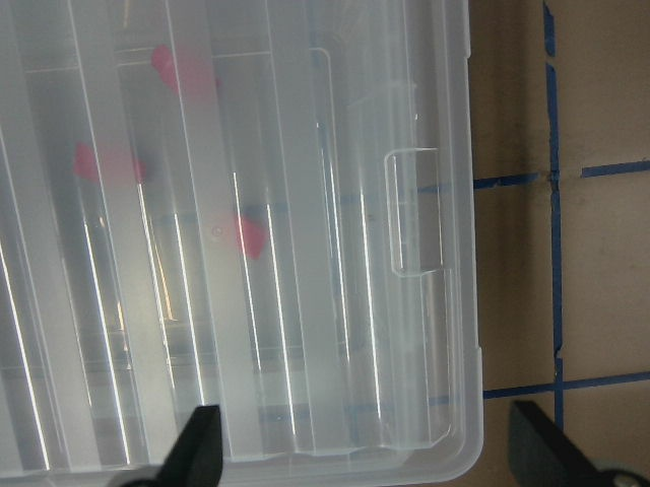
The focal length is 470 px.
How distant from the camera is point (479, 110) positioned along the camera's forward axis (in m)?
0.485

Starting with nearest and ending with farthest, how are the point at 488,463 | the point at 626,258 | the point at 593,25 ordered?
the point at 593,25, the point at 626,258, the point at 488,463

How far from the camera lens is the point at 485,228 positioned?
506 mm

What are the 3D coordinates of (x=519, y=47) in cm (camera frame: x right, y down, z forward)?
(19.1, -19.6, 47.5)

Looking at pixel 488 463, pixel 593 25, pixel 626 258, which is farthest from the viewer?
pixel 488 463

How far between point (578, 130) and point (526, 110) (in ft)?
0.197

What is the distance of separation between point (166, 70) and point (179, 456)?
0.398m

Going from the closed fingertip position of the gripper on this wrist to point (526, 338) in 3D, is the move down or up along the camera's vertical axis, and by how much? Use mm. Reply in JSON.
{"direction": "down", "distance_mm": 51}

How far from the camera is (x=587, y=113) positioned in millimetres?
488

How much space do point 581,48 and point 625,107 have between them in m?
0.078

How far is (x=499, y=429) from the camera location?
0.547 meters

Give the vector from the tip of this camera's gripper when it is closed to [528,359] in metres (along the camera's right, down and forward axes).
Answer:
(0.214, 0.076, 0.374)

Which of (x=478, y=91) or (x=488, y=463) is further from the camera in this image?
(x=488, y=463)

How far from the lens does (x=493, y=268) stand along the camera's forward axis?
514 millimetres

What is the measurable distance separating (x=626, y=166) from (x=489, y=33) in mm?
204

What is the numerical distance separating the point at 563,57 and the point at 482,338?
0.309 metres

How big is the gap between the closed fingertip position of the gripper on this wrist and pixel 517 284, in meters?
0.408

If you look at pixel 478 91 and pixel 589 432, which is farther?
pixel 589 432

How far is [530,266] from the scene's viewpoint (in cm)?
51.5

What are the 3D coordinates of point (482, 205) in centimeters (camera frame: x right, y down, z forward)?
(16.2, -3.7, 50.2)

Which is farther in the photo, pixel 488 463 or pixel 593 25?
pixel 488 463

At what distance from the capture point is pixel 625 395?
545mm

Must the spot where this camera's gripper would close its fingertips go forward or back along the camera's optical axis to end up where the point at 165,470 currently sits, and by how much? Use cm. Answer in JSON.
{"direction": "back", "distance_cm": 4.9}

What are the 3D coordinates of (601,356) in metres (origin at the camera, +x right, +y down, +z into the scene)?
(0.310, 0.133, 0.535)

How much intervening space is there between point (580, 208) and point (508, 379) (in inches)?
8.18

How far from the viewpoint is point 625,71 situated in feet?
1.580

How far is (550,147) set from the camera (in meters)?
0.493
